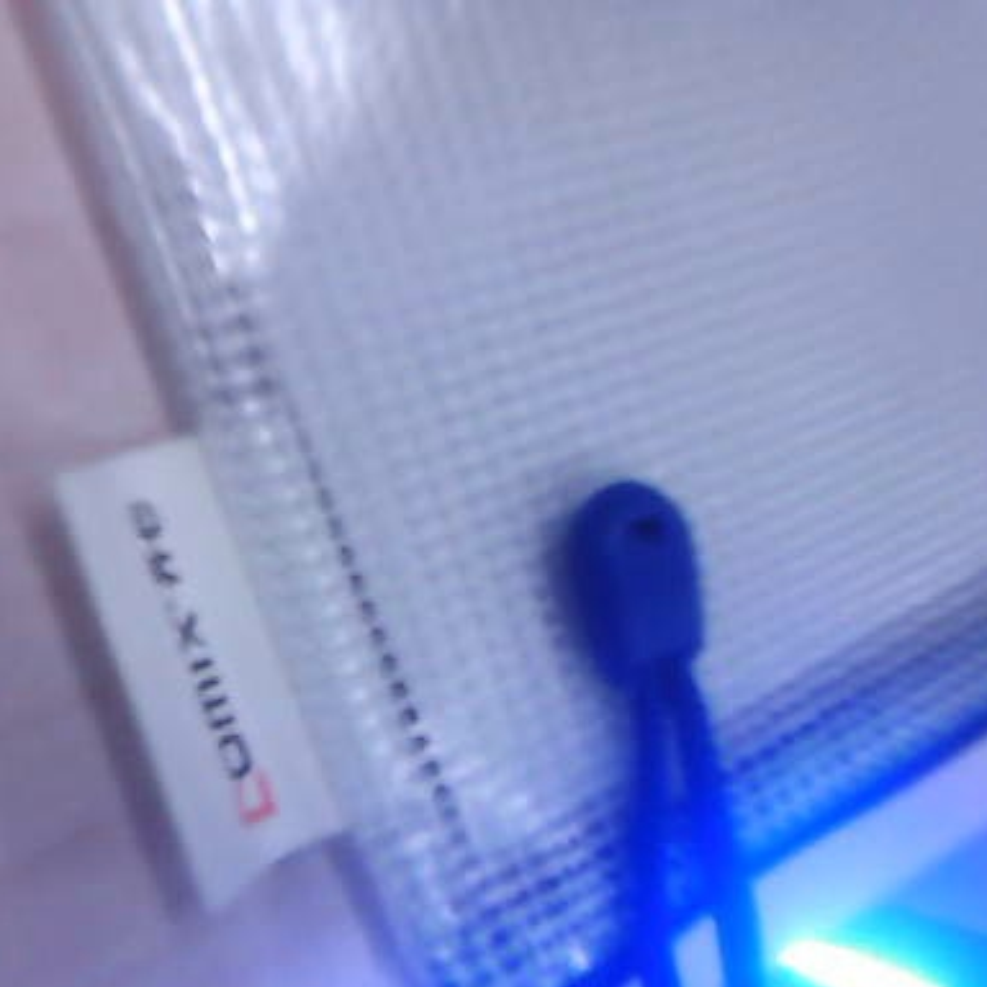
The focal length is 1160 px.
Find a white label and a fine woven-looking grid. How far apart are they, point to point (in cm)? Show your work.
White label: at (217, 713), depth ≈ 11.0 cm
Fine woven-looking grid: at (936, 309), depth ≈ 14.8 cm
Offset across the image ≈ 9.3 cm
Depth offset = 14.8 - 11.0 = 3.8 cm
Distance = √(offset across the image² + depth offset²) = √(9.3² + 3.8²) = 10.0 cm
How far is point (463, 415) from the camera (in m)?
0.119
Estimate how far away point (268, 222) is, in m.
0.108
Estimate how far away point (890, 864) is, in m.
0.155
